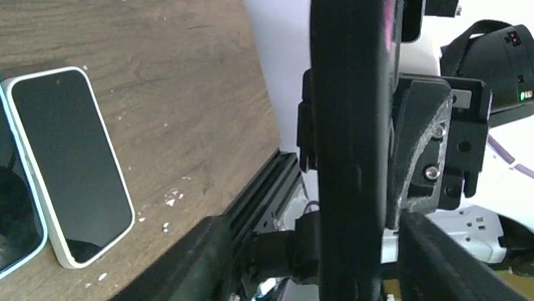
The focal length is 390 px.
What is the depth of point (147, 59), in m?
0.442
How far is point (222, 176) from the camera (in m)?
0.551
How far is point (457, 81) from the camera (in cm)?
21.2
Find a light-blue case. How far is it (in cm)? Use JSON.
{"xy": [30, 256], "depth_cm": 26.1}
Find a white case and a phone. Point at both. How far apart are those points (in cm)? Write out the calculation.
White case: pixel (57, 238), depth ≈ 28.3 cm
Phone: pixel (85, 203), depth ≈ 31.1 cm
Gap across the image ≈ 1.9 cm
Depth gap = 31.1 - 28.3 = 2.8 cm
Distance = sqrt(gap across the image^2 + depth gap^2) = sqrt(1.9^2 + 2.8^2) = 3.4 cm
